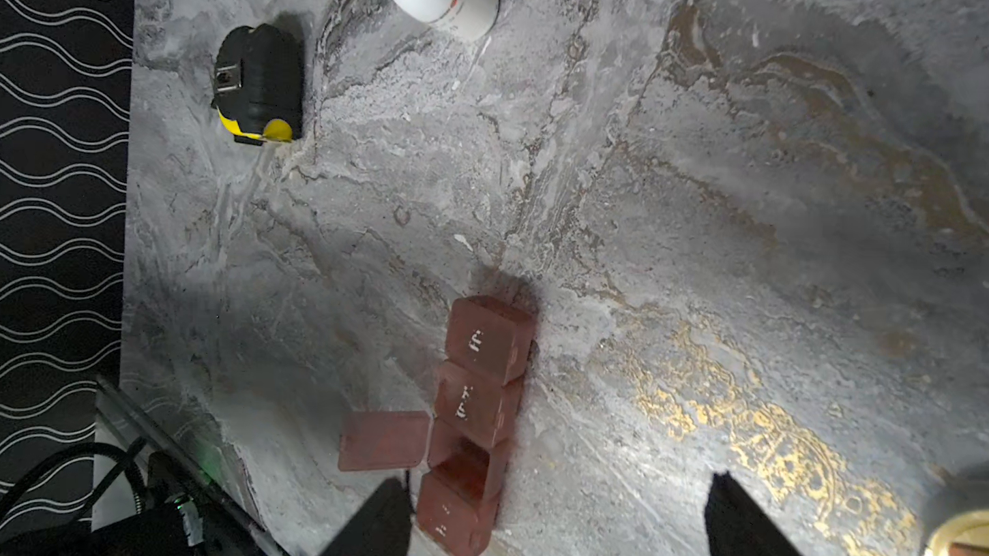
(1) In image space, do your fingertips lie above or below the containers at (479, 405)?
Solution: In the 2D image, the fingertips are below the containers at (479, 405).
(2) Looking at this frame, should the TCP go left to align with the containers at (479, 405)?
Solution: Yes.
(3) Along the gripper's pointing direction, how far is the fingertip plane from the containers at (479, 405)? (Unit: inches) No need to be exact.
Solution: Looks like 4in.
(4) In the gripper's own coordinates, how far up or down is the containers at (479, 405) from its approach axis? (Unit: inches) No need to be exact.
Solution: Move the gripper 3in down.
